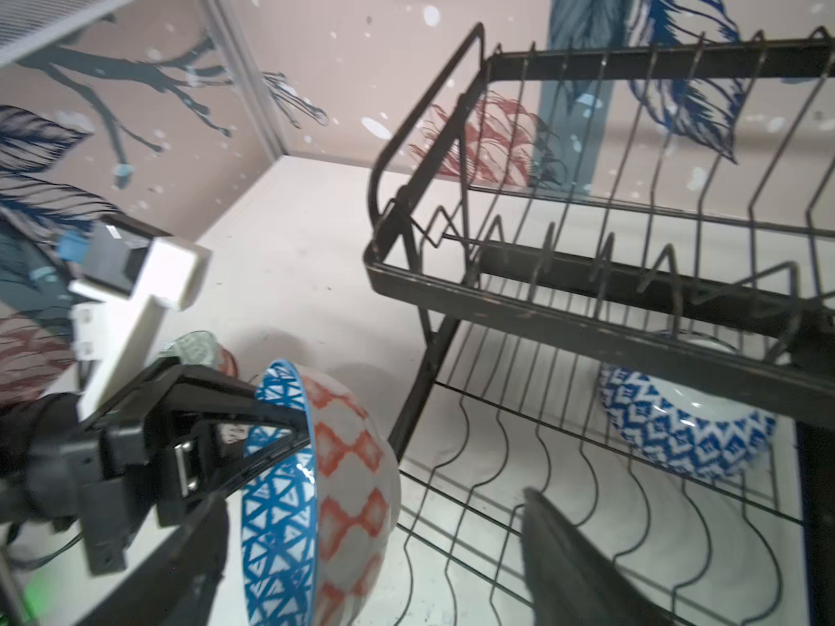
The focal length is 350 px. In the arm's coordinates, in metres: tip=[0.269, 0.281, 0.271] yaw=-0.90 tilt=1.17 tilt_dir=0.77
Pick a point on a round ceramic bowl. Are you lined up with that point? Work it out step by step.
Round ceramic bowl: pixel (347, 477)
Spot straight below the gripper: (444, 585)
Offset right in the image ≈ -0.016 m
Offset up in the image ≈ 0.015 m
Image right, in the arm's axes = (cos(yaw), sin(yaw)) = (cos(-0.90), sin(-0.90)) = (0.622, -0.783)
Image up, in the arm's axes = (-sin(yaw), cos(yaw)) = (0.783, 0.622)
Move = offset right · image right + offset up · image up = -0.016 · (0.622, -0.783) + 0.015 · (0.783, 0.622) = (0.002, 0.022) m
New position = tip + move = (0.269, 0.281) + (0.002, 0.022) = (0.271, 0.303) m
Length of the move = √(0.002² + 0.022²) = 0.022 m
Lined up (within 0.02 m)? 0.022 ≥ 0.02, so no
